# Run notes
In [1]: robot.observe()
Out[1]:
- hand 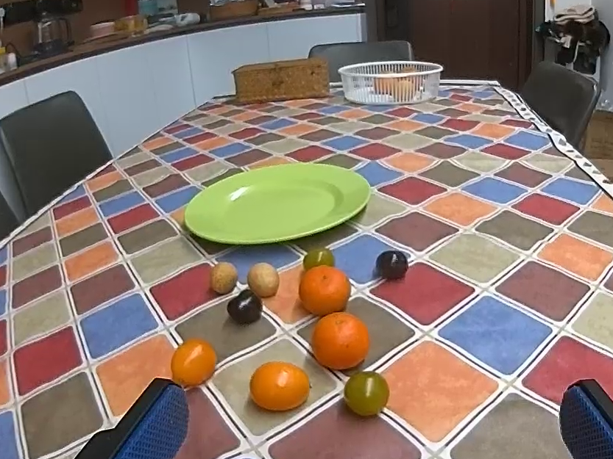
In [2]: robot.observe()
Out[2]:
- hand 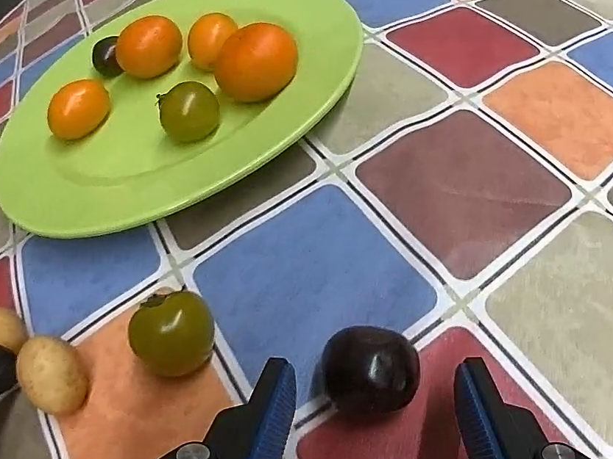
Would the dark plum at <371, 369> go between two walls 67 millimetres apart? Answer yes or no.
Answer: Yes
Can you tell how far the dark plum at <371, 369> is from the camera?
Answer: Depth: 117 millimetres.
